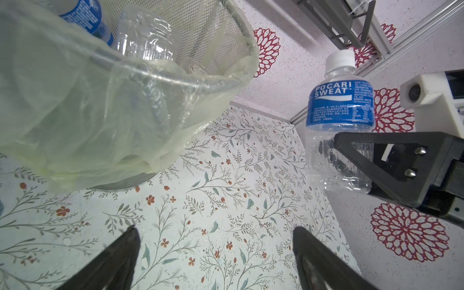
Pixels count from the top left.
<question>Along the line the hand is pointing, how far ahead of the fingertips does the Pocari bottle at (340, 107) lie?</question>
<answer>about 10.6 cm</answer>
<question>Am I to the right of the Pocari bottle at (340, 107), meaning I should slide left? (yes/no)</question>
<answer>no</answer>
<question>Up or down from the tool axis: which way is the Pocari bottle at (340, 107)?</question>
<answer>up</answer>
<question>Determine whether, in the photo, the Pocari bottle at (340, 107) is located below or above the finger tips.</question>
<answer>above</answer>
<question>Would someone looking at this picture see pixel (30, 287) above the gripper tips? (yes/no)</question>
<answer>no</answer>
